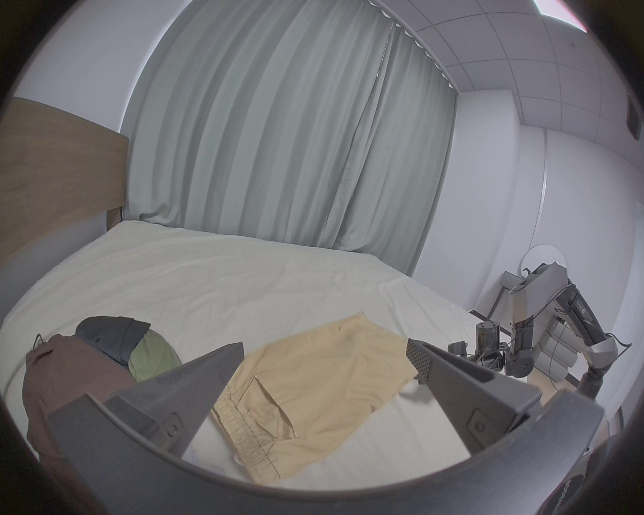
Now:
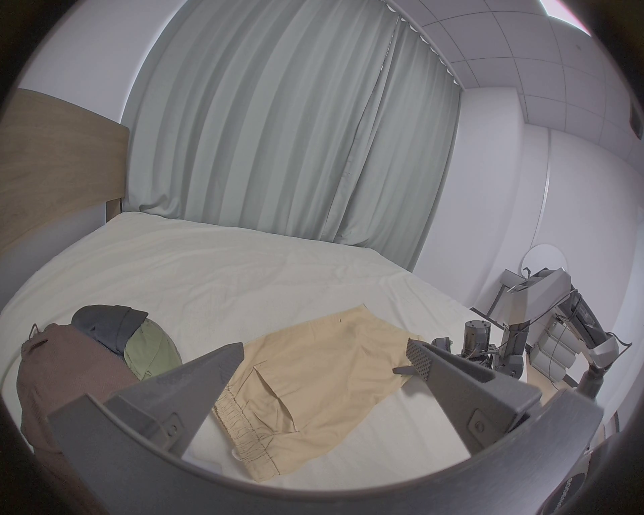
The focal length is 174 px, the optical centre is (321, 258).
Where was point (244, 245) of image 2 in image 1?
[244, 253]
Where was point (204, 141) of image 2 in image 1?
[203, 150]
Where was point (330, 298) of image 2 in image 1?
[329, 306]
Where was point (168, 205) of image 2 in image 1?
[168, 214]
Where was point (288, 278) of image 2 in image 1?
[287, 286]
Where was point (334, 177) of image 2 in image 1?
[332, 183]
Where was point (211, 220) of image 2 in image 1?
[211, 228]
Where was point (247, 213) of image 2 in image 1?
[246, 221]
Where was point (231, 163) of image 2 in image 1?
[230, 172]
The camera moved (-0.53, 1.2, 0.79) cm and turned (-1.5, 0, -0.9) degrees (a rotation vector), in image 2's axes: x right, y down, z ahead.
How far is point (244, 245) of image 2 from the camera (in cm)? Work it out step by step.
In image 1: (244, 253)
Lens distortion: small
Without the rotation = (244, 253) rotated by (1.5, 0, 0.9) degrees = (244, 247)
Shift in y = 247 − 245 = 2 px, too small to triangulate
Depth ≈ 78.8 cm
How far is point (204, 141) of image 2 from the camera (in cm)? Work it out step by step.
In image 1: (203, 150)
Lens distortion: too large to triangulate
Depth ≈ 74.4 cm
